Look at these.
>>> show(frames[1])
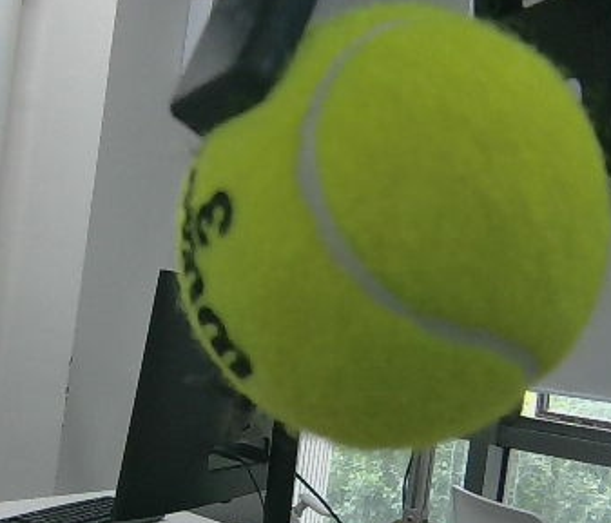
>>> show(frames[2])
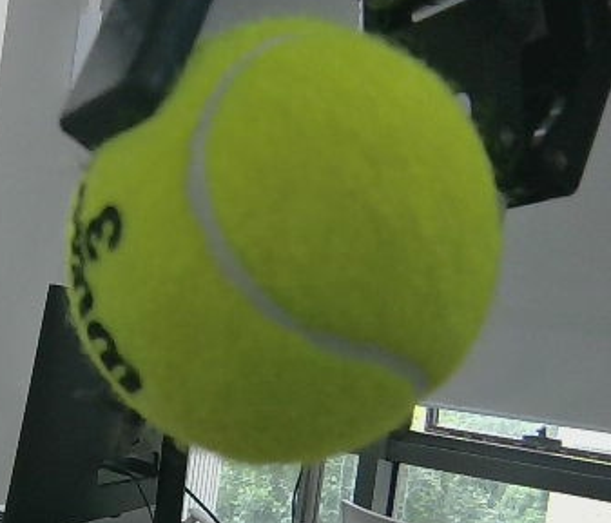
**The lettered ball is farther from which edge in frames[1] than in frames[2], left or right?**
left

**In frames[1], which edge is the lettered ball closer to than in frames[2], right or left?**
right

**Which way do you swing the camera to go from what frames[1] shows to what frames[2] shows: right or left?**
right

